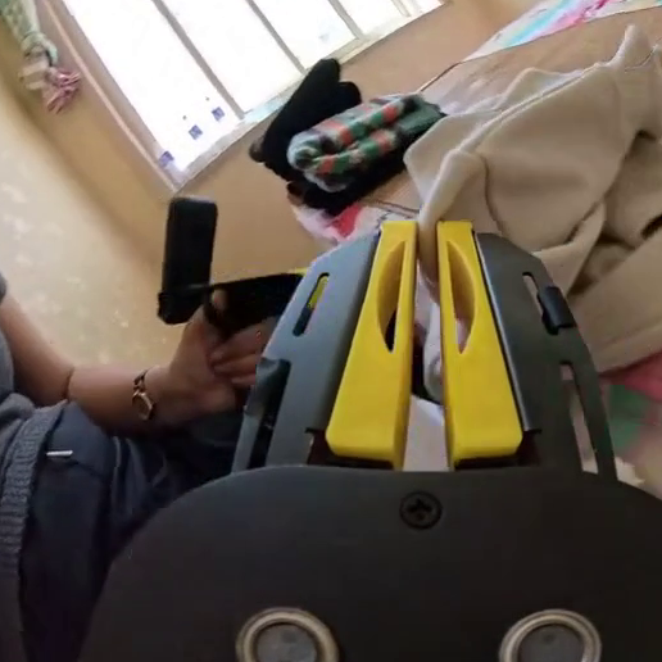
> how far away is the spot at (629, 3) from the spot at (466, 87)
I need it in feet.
Around 2.0ft
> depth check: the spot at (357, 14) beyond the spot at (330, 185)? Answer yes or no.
Yes
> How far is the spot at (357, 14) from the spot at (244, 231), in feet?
Around 4.9ft
